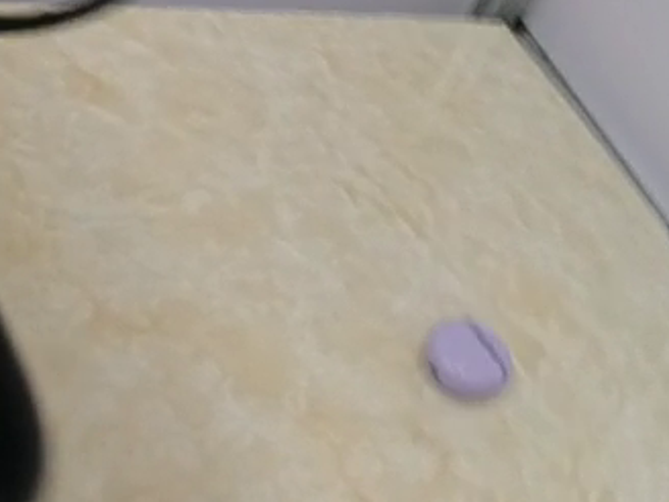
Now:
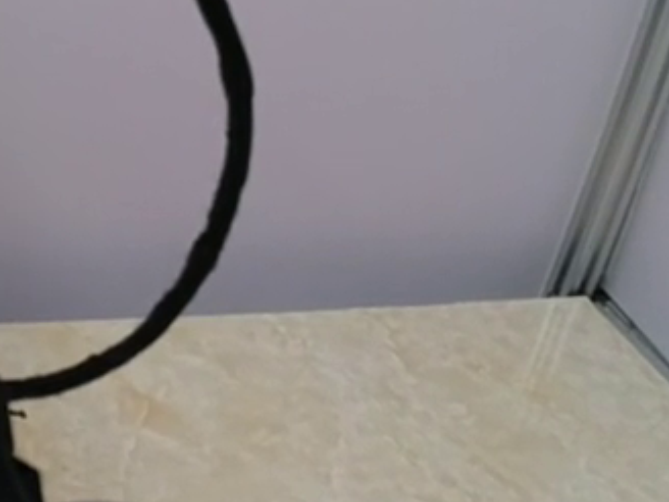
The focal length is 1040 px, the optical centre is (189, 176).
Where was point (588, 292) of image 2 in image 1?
[508, 22]
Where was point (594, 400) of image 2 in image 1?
[501, 117]
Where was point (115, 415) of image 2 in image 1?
[62, 90]
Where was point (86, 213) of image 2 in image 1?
out of view
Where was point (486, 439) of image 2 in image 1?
[399, 139]
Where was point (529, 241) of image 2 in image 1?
out of view
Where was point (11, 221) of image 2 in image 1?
out of view
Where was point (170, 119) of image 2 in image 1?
out of view
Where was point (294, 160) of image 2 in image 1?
out of view
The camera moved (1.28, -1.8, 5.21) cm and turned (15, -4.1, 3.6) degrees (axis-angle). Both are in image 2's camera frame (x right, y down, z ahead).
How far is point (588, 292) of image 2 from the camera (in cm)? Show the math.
Match in image 1: (508, 22)
Lens distortion: too large to triangulate
Estimated depth ≈ 87.7 cm
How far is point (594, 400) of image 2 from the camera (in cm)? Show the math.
Match in image 1: (501, 117)
Lens distortion: too large to triangulate
Estimated depth ≈ 69.7 cm
